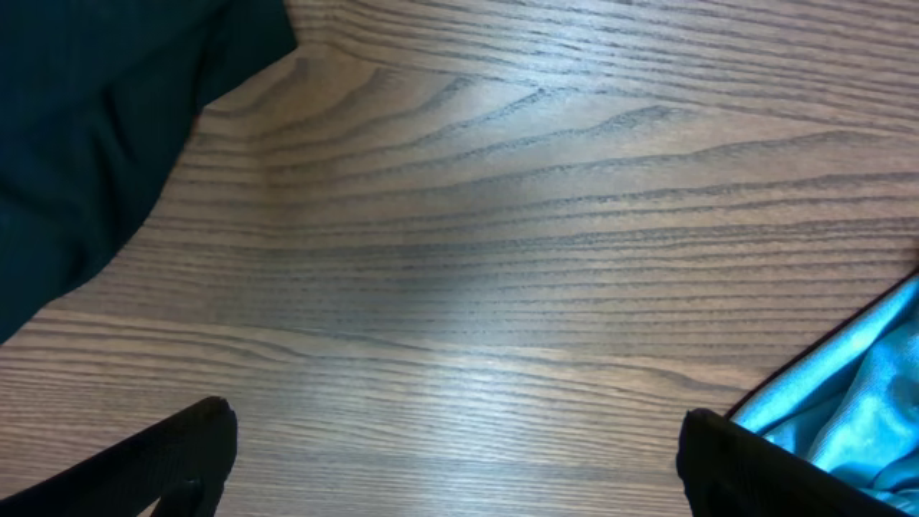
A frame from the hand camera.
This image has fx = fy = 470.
- Before grasping the black garment at <117, 66>, what lateral and vertical alignment move is needed?
A) left 117 mm / down 62 mm
B) right 117 mm / down 62 mm
C) left 117 mm / up 62 mm
D) right 117 mm / up 62 mm
- C
- The blue garment at <834, 411> sits on which side of the fingers, left or right?
A) right
B) left
- A
- After a 130 mm push forward along its pointing axis, is the end effector still shy of the black garment at <117, 66>?
A) No
B) Yes
- A
